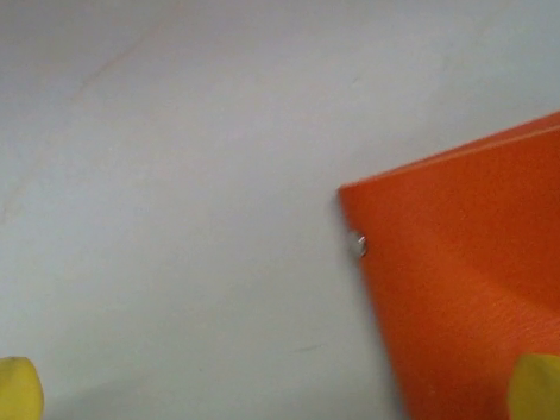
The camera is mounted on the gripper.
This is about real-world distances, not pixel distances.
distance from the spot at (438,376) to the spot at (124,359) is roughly 78 mm
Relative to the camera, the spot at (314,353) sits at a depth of 122 mm.
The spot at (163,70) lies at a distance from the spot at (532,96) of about 96 mm.
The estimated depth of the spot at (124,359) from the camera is 120 mm.
